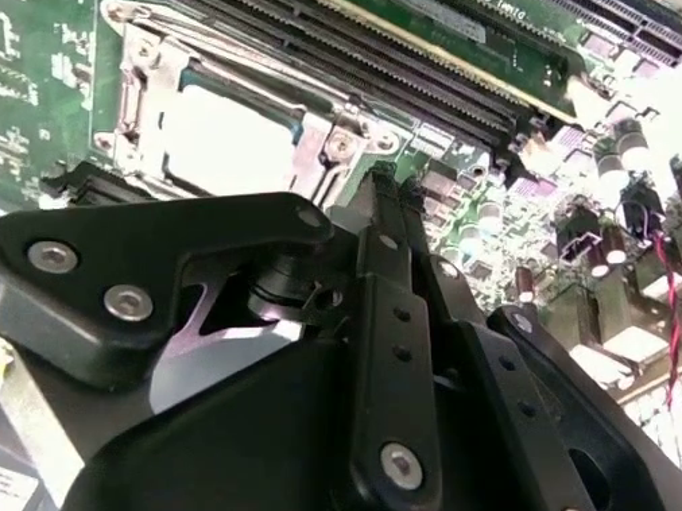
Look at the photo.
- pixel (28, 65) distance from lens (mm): 187
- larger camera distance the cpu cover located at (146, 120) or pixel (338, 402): cpu cover located at (146, 120)
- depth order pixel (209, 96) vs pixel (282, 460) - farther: pixel (209, 96)
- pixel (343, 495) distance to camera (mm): 61
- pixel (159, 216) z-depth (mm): 91
